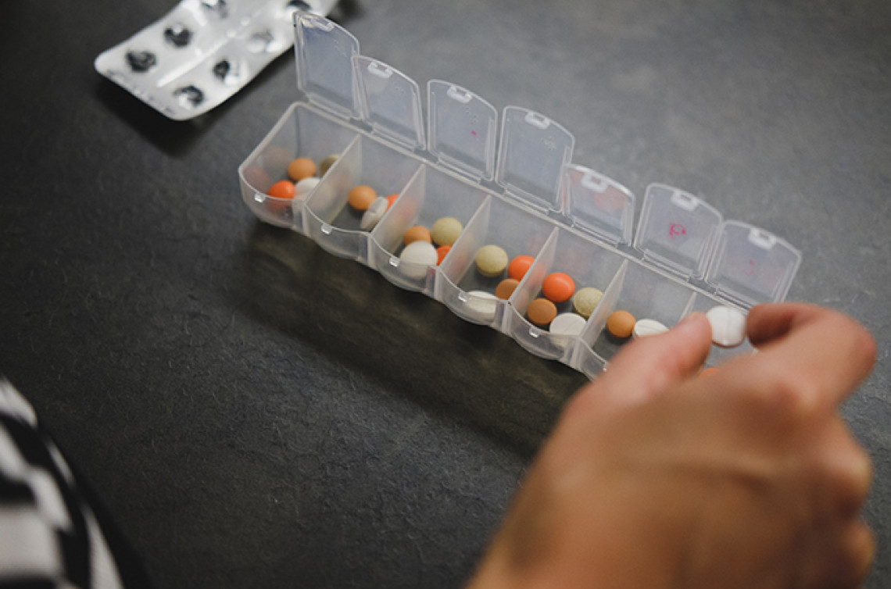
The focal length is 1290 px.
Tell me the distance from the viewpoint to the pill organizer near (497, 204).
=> around 0.349 m
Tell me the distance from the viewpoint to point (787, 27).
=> around 0.406 m
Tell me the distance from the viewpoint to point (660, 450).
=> around 0.212 m
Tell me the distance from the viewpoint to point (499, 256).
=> around 0.348 m
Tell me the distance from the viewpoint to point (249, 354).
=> around 0.337 m
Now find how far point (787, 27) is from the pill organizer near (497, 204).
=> around 0.124 m
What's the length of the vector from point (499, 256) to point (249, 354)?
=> around 0.071 m
